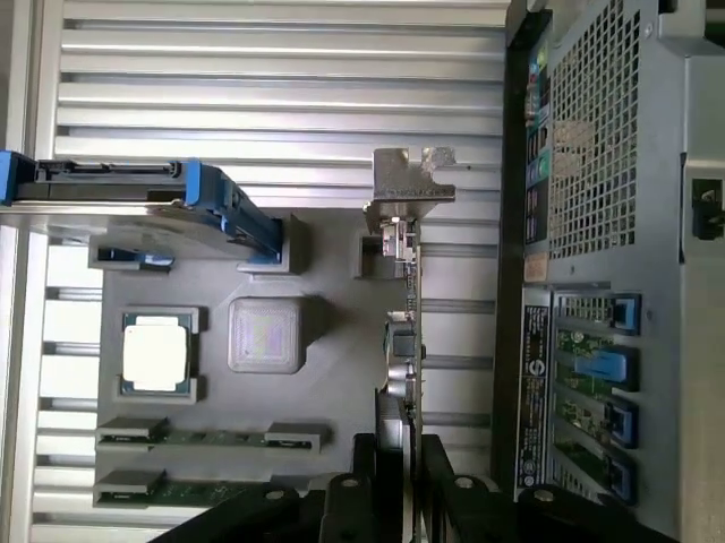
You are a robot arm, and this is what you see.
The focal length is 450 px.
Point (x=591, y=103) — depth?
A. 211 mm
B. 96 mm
A

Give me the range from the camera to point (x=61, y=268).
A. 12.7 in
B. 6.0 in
A

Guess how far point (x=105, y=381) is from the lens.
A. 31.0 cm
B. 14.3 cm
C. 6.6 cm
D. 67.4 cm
A

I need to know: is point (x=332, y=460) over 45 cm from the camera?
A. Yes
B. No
B

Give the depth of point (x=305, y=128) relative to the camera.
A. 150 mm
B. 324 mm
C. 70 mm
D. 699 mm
B

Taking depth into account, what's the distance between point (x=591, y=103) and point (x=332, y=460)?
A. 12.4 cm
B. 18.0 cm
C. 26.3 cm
C

